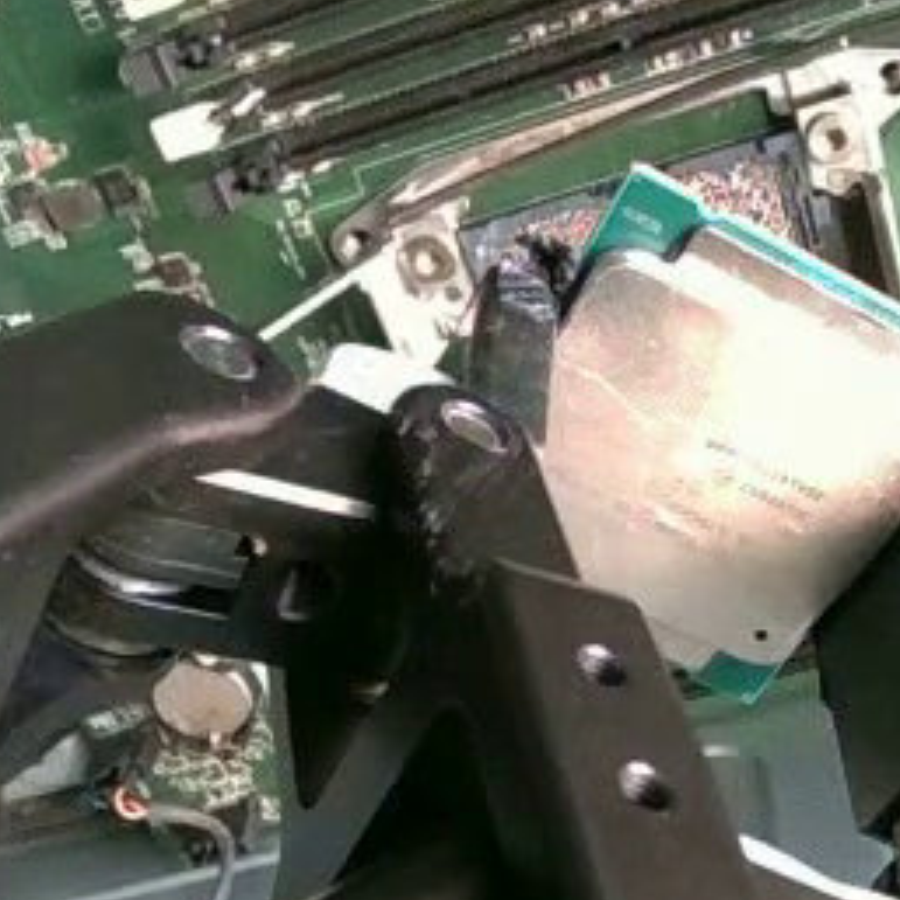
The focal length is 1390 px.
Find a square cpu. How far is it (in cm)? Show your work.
Location: (751, 446)
Opposite edges: (556, 358), (884, 539)
Size in pixels = sqrt((884 - 556)**2 + (539 - 358)**2) = 375 px
True size ~ 3.9 cm
Distance from the camera = focal length * true size / size in pixels = 1390 * 3.9 / 375 = 14.5 cm
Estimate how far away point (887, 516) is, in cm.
14.6
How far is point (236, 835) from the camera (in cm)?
30.2
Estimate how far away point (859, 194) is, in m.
0.235
